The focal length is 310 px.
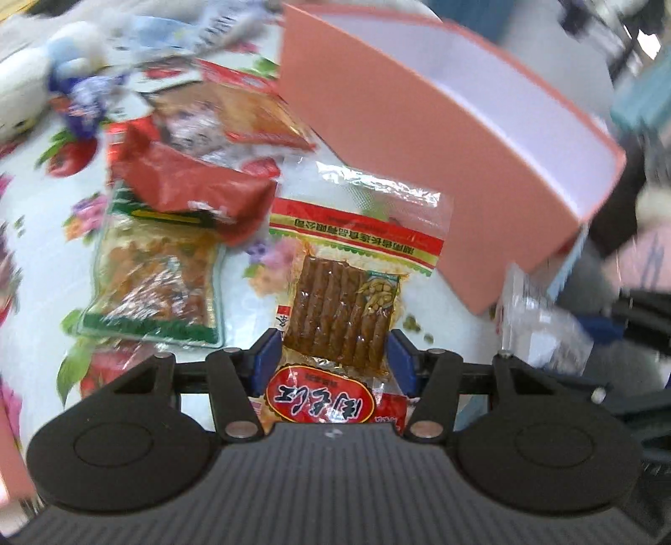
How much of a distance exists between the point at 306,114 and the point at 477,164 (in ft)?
0.683

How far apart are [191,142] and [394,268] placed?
0.199 m

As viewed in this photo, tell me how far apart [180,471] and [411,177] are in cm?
23.8

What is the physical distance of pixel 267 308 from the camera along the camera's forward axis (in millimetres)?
194

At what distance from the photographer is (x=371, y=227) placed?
0.157m

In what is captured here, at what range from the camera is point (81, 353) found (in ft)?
0.482

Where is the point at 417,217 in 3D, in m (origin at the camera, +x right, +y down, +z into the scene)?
(0.042, -0.024, 0.155)

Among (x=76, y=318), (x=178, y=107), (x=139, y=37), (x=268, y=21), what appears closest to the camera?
(x=76, y=318)

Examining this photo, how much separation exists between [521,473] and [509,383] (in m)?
0.035

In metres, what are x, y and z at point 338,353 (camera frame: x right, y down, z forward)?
(0.002, 0.043, 0.148)

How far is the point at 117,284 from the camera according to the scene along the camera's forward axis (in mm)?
176

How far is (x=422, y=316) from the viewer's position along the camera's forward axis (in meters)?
0.210

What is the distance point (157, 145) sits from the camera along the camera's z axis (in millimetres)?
188

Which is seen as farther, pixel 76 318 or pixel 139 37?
pixel 139 37

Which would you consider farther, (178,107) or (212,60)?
(212,60)

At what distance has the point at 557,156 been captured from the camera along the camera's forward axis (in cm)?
35.2

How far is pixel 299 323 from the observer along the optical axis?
0.151 meters

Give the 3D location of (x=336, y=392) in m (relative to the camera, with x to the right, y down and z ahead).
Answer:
(0.001, 0.061, 0.141)

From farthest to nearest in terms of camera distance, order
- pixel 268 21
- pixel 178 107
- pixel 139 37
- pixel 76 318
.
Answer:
pixel 268 21 → pixel 139 37 → pixel 178 107 → pixel 76 318

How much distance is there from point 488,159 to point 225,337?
196mm

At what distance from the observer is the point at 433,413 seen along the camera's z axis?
0.215 ft

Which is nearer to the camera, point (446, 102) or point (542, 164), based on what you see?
point (446, 102)

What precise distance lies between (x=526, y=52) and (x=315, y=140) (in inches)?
87.33
